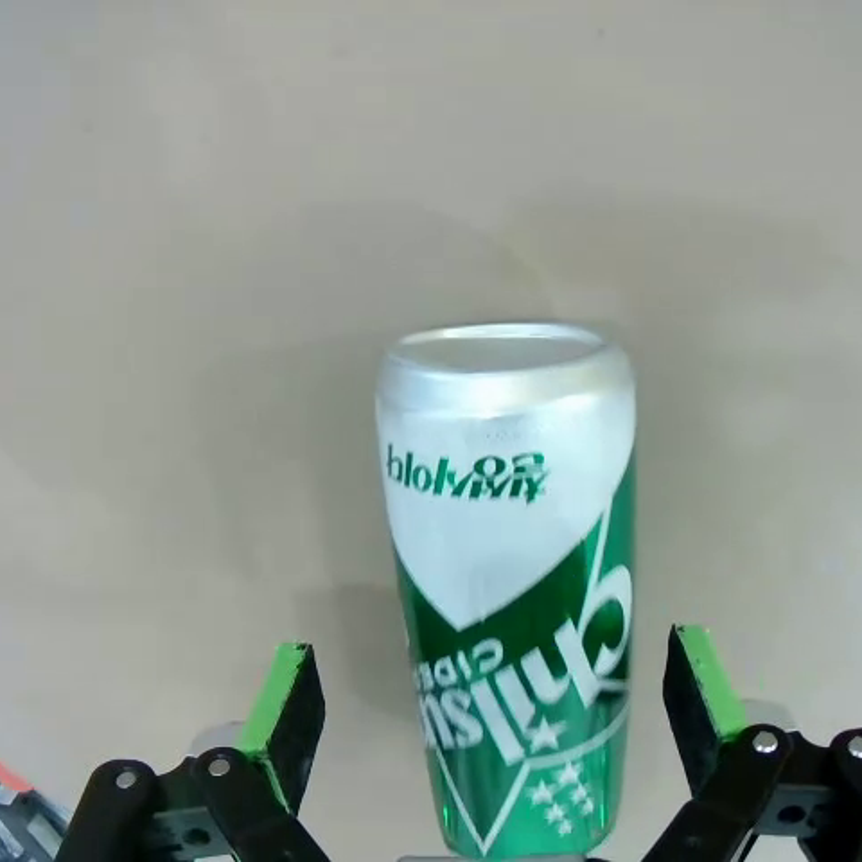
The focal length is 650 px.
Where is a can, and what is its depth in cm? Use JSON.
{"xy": [505, 421], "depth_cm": 9.8}
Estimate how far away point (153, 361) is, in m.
0.149
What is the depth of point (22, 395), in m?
0.157
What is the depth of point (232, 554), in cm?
16.5
